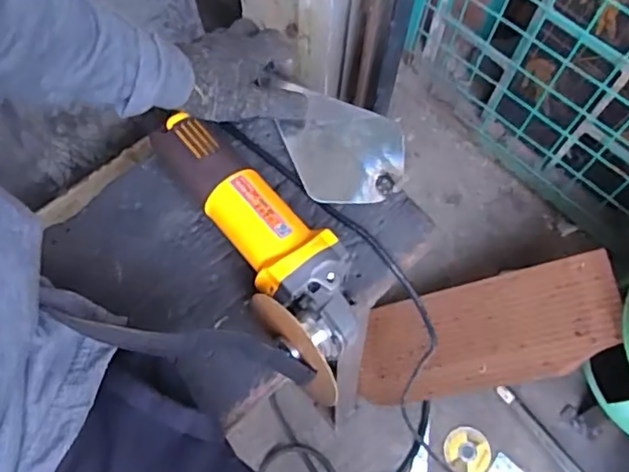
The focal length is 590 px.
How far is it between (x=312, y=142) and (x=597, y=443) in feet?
2.089

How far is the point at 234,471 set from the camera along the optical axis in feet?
1.266

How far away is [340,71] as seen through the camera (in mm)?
928

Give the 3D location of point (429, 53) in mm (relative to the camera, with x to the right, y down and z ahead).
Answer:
(195, -311, 1012)

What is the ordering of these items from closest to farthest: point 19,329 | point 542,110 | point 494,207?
point 19,329 < point 542,110 < point 494,207

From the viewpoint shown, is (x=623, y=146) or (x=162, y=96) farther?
(x=623, y=146)

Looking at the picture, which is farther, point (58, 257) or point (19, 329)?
point (58, 257)

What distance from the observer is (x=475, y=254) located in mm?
996

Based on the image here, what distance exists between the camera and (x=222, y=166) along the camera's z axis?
0.516 m

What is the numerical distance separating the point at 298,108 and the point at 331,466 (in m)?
0.534

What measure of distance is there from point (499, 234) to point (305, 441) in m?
0.466

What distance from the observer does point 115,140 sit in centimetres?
102.7

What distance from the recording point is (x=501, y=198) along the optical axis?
1.014 m

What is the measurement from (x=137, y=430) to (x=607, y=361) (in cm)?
59.9

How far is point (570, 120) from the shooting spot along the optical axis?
2.968ft

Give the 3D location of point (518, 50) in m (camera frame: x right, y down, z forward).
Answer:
(0.295, -0.268, 0.862)

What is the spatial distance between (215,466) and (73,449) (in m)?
0.087

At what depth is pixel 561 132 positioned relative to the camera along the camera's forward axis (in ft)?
2.953

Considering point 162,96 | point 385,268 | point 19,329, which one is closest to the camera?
point 19,329

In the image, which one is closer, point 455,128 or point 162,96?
point 162,96

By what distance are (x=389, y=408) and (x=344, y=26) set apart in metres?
0.566

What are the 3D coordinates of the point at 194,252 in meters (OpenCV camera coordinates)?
(-0.112, 0.015, 0.548)

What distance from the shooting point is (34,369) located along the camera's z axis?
36.6 centimetres
